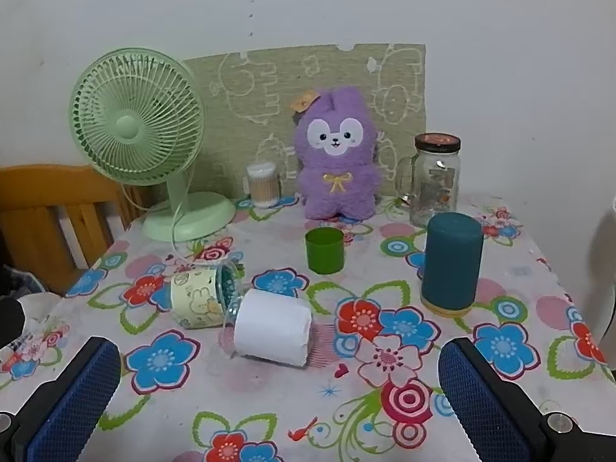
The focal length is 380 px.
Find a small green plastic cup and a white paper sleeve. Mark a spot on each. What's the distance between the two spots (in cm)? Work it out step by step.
Small green plastic cup: pixel (324, 249), depth ≈ 48.1 cm
White paper sleeve: pixel (271, 327), depth ≈ 33.9 cm
Gap in the image plane ≈ 9.0 cm
Depth gap = 48.1 - 33.9 = 14.2 cm
Total distance = sqrt(gap in the image plane^2 + depth gap^2) = sqrt(9.0^2 + 14.2^2) = 16.8 cm
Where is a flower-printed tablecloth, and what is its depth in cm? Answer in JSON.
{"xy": [284, 458], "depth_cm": 27.0}
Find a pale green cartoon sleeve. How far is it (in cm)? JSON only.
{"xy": [200, 298], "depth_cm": 39.4}
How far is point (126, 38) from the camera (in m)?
0.631
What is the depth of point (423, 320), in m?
0.397
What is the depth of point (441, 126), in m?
0.626
